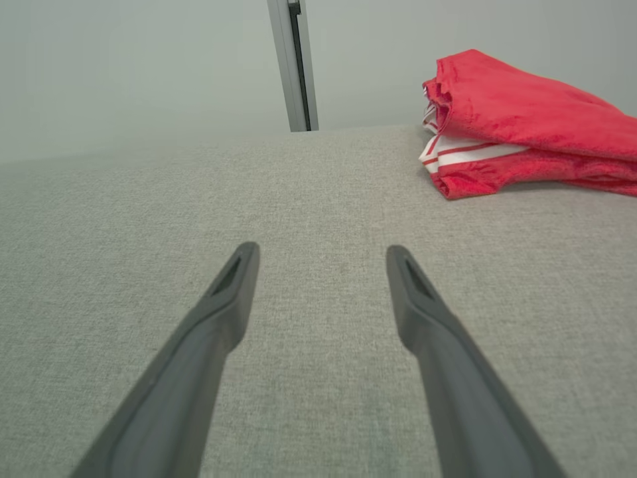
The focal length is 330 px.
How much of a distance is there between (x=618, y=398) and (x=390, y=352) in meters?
0.104

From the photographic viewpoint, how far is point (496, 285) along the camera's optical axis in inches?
7.48

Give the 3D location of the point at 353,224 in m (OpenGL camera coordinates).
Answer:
(0.026, 0.012, -0.244)

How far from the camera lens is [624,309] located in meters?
0.170

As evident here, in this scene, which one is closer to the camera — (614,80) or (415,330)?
(415,330)

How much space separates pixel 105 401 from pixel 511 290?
9.04 inches

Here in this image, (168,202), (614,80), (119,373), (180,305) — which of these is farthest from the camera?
(614,80)

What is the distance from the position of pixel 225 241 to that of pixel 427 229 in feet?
0.487

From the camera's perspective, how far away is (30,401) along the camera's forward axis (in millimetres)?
172

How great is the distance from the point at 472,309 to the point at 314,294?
90 millimetres

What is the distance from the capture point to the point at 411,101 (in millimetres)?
678

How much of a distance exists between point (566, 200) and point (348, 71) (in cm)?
53.1

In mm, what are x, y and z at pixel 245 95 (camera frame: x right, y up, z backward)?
(-157, 309, -699)

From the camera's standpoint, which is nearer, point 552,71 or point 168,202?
point 168,202

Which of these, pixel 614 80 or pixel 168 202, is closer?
pixel 168 202

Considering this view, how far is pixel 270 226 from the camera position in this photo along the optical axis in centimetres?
25.4

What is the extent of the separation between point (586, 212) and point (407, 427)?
8.22 inches

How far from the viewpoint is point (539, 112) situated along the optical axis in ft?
0.830

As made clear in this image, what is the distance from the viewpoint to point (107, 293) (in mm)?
220

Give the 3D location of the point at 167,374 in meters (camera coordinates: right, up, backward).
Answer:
(-0.029, -0.026, -0.063)

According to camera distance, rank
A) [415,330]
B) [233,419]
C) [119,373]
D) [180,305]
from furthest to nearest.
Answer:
[180,305], [119,373], [233,419], [415,330]

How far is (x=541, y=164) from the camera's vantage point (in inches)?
9.59

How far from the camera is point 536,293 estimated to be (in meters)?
0.184
